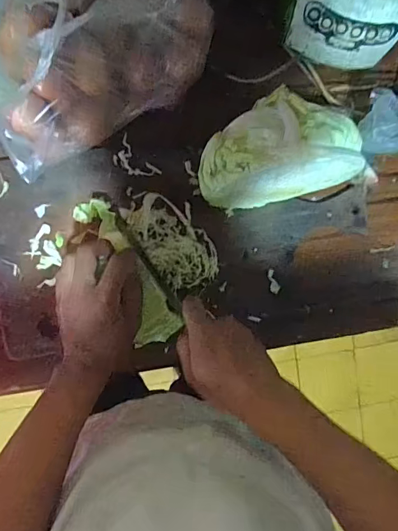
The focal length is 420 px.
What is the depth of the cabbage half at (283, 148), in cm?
48.8
